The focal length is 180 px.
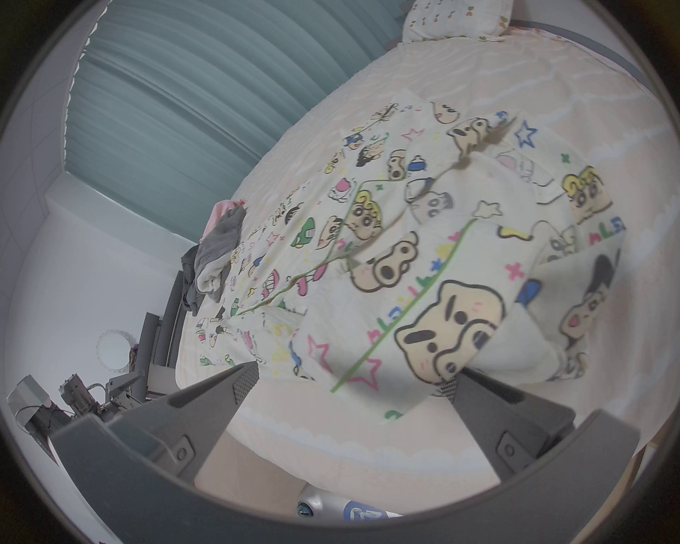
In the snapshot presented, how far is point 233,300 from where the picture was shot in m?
0.339

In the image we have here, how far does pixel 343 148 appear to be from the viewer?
0.276m

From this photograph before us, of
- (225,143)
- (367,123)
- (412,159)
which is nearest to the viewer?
(412,159)

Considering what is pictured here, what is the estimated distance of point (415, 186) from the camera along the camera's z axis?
15.2cm

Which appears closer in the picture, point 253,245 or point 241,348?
point 241,348

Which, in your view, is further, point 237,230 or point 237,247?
point 237,230

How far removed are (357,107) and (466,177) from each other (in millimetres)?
406

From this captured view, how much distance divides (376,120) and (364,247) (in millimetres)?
268

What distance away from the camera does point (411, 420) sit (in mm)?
89

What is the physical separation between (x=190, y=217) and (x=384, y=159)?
2.520 m

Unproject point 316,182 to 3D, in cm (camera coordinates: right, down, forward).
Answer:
(-4.1, -15.5, 29.5)

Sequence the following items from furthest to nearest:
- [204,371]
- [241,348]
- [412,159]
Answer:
[204,371], [241,348], [412,159]

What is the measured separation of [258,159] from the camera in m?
1.389

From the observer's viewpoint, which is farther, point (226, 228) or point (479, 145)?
point (226, 228)

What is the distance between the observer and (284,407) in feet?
0.535

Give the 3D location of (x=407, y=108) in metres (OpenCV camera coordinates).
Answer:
(0.086, -0.209, 0.177)

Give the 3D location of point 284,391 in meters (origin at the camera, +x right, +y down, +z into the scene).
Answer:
(-0.060, 0.129, 0.172)

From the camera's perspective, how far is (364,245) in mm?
179

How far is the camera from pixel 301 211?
0.292 meters

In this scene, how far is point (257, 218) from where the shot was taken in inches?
18.45

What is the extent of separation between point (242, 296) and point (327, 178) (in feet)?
0.825

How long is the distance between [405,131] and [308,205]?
0.177 metres

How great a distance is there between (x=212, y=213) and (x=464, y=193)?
852mm
